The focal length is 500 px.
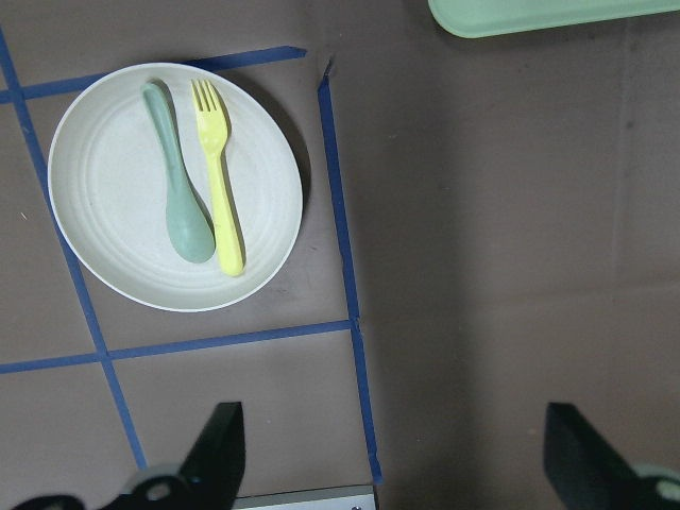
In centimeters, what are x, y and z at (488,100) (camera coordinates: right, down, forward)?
(11.3, -12.4, 40.1)

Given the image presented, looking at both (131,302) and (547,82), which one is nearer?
(547,82)

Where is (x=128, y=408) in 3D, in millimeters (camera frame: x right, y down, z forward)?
(-221, 155, 496)

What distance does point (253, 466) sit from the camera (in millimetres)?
524

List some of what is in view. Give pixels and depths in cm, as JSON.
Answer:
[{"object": "plate", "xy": [106, 245], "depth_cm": 43.1}]

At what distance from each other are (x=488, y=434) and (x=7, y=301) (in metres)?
0.48

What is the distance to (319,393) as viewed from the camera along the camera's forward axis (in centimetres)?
49.4

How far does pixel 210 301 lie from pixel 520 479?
0.38 meters

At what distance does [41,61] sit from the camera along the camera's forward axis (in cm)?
38.6

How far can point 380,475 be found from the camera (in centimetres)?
53.2

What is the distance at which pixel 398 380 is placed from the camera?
0.49 meters

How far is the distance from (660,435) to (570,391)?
0.12 metres

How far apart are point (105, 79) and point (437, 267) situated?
0.31 metres

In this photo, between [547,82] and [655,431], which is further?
[655,431]

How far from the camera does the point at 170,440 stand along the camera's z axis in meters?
0.51

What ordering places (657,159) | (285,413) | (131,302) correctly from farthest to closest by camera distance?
(285,413) > (131,302) > (657,159)

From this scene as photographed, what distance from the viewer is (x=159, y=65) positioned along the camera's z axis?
365 millimetres

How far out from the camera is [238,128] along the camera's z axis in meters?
0.40
